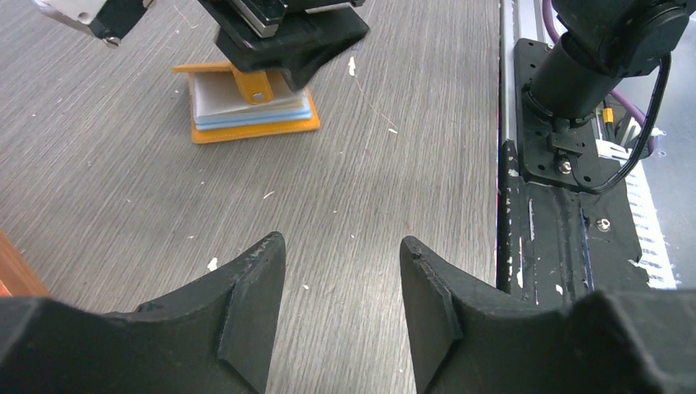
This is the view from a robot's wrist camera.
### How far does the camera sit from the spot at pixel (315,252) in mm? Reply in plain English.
As far as I can tell, the spot at pixel (315,252) is 247 millimetres from the camera.

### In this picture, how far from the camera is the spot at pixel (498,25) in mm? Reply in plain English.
Seen from the camera, the spot at pixel (498,25) lies at a depth of 427 millimetres.

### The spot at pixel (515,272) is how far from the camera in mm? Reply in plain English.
The spot at pixel (515,272) lies at roughly 255 millimetres from the camera.

